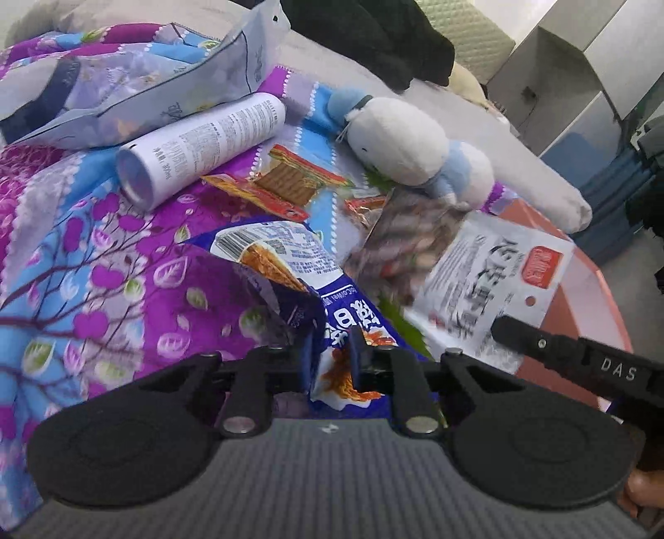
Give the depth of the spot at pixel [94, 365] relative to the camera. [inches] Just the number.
5.4
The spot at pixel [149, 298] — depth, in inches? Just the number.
7.0
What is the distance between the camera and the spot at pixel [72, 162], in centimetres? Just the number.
17.2
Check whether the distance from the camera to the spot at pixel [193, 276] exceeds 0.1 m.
Yep.
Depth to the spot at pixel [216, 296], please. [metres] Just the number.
0.203
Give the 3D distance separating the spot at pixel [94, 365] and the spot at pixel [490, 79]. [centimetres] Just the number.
231.3
